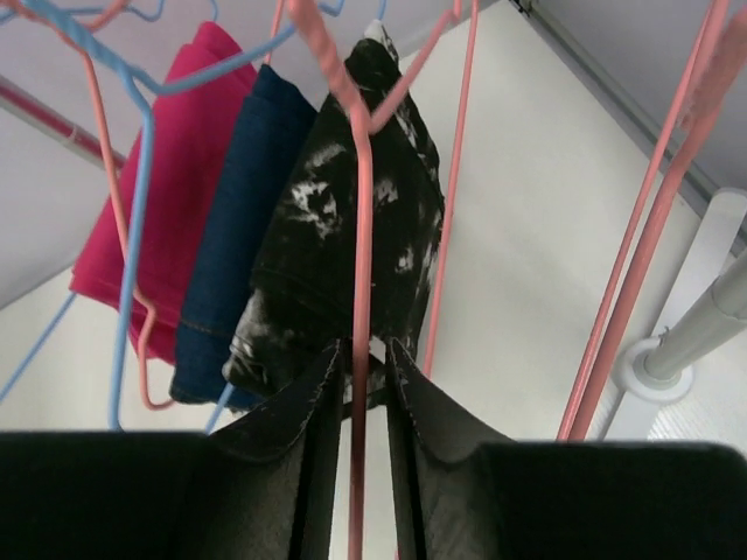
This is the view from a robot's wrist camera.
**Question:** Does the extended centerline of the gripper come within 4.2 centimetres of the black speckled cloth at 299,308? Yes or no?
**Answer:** No.

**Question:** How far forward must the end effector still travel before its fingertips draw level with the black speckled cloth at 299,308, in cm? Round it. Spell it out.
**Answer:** Eight centimetres.

